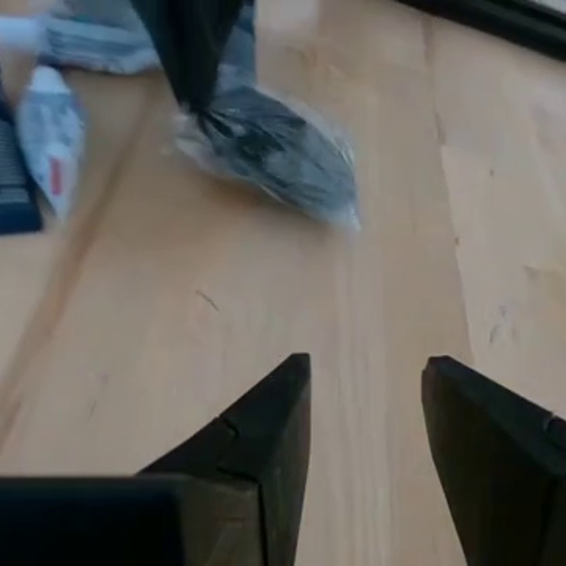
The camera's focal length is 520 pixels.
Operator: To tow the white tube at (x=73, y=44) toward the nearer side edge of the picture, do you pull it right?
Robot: No.
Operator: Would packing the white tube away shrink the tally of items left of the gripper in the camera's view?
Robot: Yes.
